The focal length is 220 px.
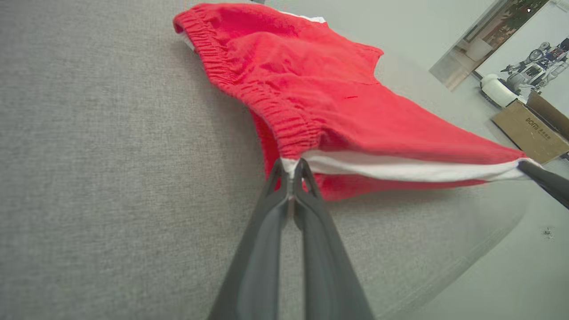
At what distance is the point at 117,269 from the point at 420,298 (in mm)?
228

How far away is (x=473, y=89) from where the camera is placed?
112.97 inches

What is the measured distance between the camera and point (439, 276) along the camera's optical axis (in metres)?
0.204

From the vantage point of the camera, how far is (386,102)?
0.280m

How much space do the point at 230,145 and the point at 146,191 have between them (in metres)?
0.061

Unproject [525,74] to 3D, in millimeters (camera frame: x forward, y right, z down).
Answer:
(2405, 2849, -920)

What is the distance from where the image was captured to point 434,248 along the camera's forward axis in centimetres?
21.2

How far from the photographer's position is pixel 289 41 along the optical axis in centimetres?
24.8

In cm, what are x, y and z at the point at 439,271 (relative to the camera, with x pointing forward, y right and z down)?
(20.5, 15.2, 11.8)

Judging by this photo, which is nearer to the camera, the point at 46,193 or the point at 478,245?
the point at 46,193

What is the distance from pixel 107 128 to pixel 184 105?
51 mm

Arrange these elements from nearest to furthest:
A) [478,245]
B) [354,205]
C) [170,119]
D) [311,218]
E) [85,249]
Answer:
[311,218] < [85,249] < [170,119] < [354,205] < [478,245]

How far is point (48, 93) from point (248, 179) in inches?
5.32

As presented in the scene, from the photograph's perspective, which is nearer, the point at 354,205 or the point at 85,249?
the point at 85,249

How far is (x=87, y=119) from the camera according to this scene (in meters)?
0.126

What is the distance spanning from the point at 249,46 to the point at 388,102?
19.1cm

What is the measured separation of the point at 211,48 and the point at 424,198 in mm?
259

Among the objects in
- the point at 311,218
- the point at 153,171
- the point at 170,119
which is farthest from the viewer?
the point at 170,119

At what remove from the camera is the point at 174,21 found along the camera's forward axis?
0.180 m

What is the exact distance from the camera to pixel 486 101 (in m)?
2.639

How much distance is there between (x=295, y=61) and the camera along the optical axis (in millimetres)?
229

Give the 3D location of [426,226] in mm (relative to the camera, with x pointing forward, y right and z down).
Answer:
(216, 144, 76)

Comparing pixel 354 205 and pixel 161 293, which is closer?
pixel 161 293
